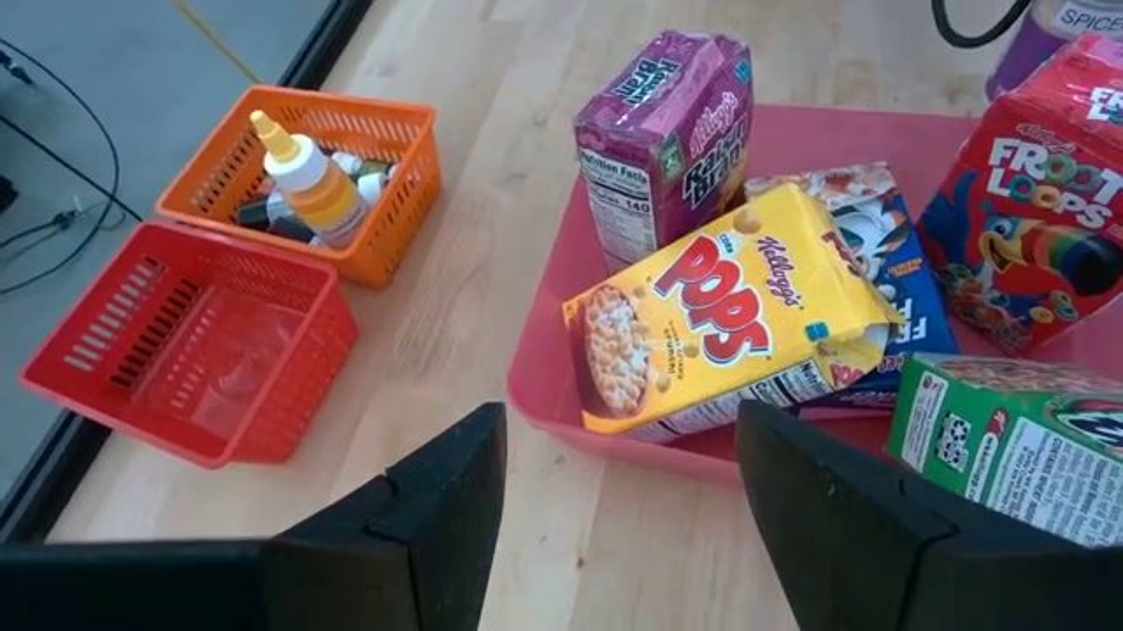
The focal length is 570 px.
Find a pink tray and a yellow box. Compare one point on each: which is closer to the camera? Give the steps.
Pink tray: pixel (809, 139), depth ≈ 29.2 cm
Yellow box: pixel (746, 316), depth ≈ 22.2 cm
Compare the depths: 22.2 < 29.2
Closer: yellow box
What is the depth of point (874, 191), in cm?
27.5
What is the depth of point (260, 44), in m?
2.004
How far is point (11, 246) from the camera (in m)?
1.724
